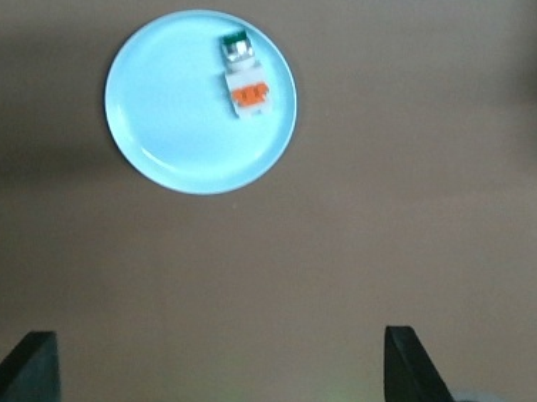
Operator: Is the blue plate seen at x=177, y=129 positioned to the left or right of the gripper in this frame?
Robot: Left.
Operator: Please tell me the depth of the blue plate as seen from the camera.
Robot: 55.4 cm.
Operator: Looking through the gripper camera, what's the vertical distance between the gripper's aim line and the blue plate?
Robot: 3.1 cm up.
